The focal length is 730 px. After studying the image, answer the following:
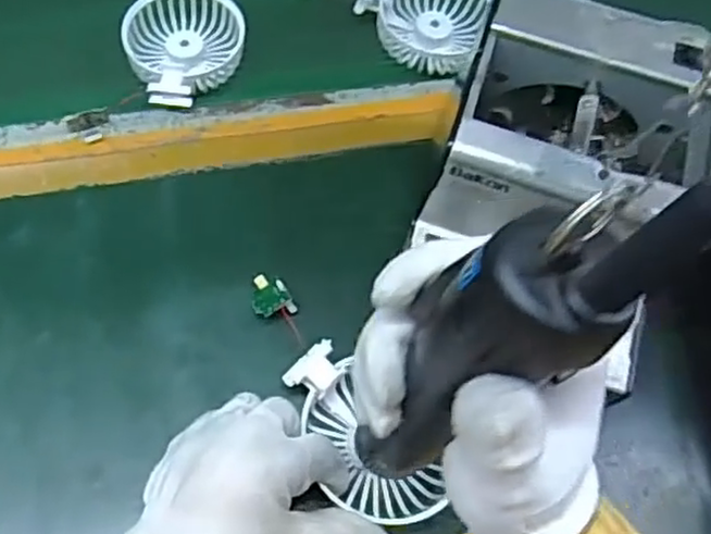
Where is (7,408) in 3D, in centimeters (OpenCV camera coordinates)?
(-20.8, 8.5, 41.6)

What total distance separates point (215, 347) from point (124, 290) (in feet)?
0.234

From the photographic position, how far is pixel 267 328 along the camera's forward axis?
44.2 centimetres

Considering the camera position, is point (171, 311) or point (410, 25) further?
point (410, 25)

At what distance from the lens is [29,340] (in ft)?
1.414

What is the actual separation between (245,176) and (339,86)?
0.109m

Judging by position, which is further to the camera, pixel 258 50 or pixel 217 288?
pixel 258 50

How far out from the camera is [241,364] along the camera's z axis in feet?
1.421

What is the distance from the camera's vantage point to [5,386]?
0.421 meters

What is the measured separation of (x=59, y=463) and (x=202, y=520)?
11.7 centimetres

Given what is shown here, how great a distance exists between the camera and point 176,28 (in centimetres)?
52.5

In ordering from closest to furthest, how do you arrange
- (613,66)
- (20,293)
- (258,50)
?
(613,66) < (20,293) < (258,50)

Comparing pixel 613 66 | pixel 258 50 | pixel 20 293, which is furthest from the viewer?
pixel 258 50

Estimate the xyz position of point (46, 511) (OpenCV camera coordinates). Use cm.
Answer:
(-17.1, 13.6, 39.3)

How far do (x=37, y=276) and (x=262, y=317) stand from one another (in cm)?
14.8

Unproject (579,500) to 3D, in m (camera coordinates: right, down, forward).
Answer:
(0.074, 0.079, 0.272)

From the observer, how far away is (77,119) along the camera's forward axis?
18.91 inches

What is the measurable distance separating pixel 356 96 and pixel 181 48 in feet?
0.441

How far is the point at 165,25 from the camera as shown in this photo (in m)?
0.524

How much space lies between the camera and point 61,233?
460mm

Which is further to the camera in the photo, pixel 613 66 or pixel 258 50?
pixel 258 50

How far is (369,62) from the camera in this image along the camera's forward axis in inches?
21.81

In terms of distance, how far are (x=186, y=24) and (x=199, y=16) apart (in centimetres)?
1.1
